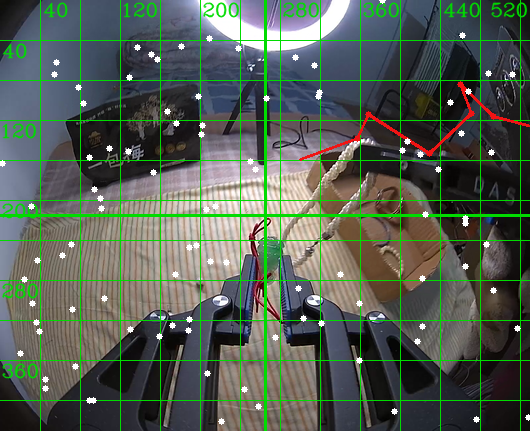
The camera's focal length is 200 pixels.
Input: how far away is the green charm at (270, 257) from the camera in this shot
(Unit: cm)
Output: 12.4
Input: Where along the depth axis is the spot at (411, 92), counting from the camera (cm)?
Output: 166.4
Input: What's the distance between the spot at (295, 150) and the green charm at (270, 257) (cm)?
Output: 36.3
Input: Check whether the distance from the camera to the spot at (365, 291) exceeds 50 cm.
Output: Nope.
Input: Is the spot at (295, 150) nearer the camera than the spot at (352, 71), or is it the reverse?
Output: spot at (295, 150)
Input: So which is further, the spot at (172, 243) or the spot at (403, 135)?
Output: spot at (403, 135)
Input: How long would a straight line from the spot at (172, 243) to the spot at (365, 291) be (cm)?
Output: 28.5
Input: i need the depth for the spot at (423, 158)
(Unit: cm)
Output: 8.0
